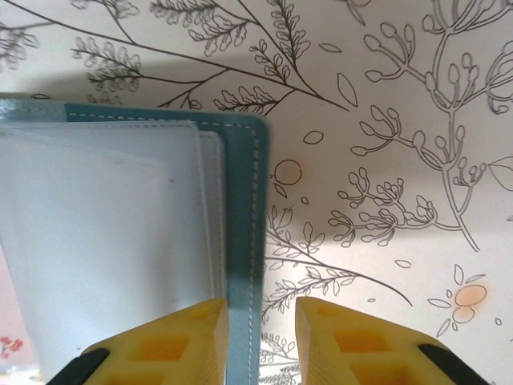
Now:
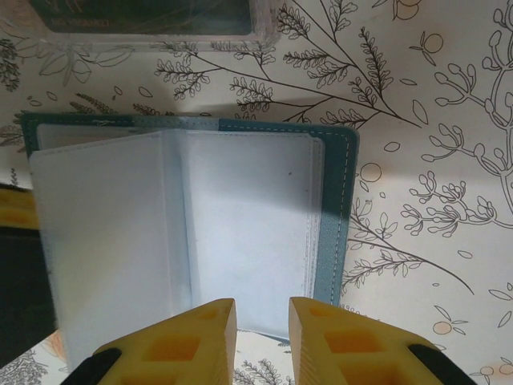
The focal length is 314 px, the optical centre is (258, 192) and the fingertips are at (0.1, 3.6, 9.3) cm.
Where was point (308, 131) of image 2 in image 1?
[198, 122]
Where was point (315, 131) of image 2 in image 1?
[209, 123]
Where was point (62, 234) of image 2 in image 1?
out of view
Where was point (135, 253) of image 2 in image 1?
out of view
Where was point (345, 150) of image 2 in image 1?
[253, 148]
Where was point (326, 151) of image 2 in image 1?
[227, 151]
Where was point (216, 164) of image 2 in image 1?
[63, 172]
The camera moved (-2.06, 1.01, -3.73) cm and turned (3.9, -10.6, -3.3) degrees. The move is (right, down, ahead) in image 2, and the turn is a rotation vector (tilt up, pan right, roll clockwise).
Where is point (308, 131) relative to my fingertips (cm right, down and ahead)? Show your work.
In image 1: (198, 122)
Lens distortion: small
Without the rotation = (198, 122) rotated by (-3.9, 10.6, 3.3) degrees = (261, 144)
Parallax in x = 261 - 308 = -47 px
Pixels from centre = 261 - 258 = 3 px
Depth = (focal length · move right - pixels from centre · move ahead) / parallax = (314 · (-2.06) - 3 · (-3.73)) / (-47) = (-646.84 - (-11.19)) / (-47) = -635.65 / (-47) = 13.5 cm
Right of the camera = (x - centre x) · depth / focal length = (308 - 258) · 13.5 / 314 = 2.1 cm
Down from the camera = (y - centre y) · depth / focal length = (131 - 192) · 13.5 / 314 = -2.6 cm
Offset = (right, down, depth) - fingertips = (2.1, -2.6, 13.5) - (0.1, 3.6, 9.3) = (2.0, -6.2, 4.2) cm
Between the fingers? no
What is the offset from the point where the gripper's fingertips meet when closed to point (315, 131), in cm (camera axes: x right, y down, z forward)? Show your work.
In image 1: (209, 123)
Lens distortion: small
Without the rotation = (209, 123) rotated by (-3.9, 10.6, 3.3) degrees = (271, 145)
Parallax in x = 271 - 315 = -44 px
Pixels from centre = 271 - 258 = 13 px
Depth = (focal length · move right - pixels from centre · move ahead) / parallax = (314 · (-2.06) - 13 · (-3.73)) / (-44) = (-646.84 - (-48.49)) / (-44) = -598.35 / (-44) = 13.6 cm
Right of the camera = (x - centre x) · depth / focal length = (315 - 258) · 13.6 / 314 = 2.5 cm
Down from the camera = (y - centre y) · depth / focal length = (131 - 192) · 13.6 / 314 = -2.6 cm
Offset = (right, down, depth) - fingertips = (2.5, -2.6, 13.6) - (0.1, 3.6, 9.3) = (2.4, -6.2, 4.3) cm
Between the fingers? no
